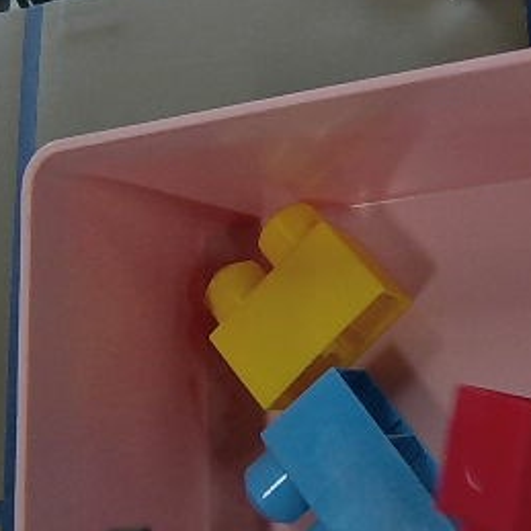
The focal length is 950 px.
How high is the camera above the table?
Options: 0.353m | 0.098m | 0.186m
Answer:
0.353m
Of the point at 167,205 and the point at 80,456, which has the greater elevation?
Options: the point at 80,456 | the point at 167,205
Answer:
the point at 80,456
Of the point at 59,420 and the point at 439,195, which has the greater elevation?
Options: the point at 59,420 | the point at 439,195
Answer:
the point at 59,420
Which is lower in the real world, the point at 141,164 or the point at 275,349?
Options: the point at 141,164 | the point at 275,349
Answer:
the point at 275,349
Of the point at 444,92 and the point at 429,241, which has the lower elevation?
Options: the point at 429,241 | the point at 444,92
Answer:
the point at 429,241
